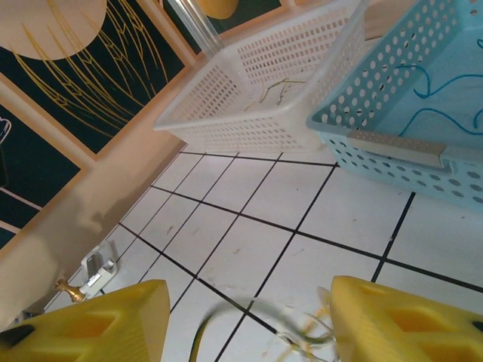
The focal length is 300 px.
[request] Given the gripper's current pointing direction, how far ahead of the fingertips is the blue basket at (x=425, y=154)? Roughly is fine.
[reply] Around 0.13 meters forward.
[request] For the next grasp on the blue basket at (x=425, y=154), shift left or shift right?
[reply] Right.
